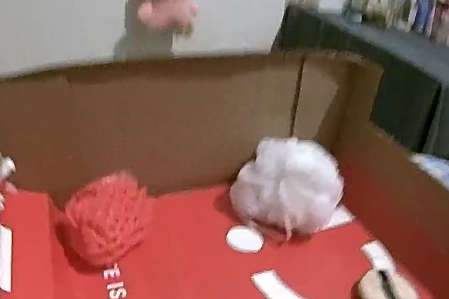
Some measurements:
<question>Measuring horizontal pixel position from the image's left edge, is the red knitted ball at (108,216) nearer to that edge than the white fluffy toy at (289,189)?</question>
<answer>Yes.</answer>
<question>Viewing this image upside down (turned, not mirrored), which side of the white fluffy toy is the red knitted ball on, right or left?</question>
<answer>Right.</answer>
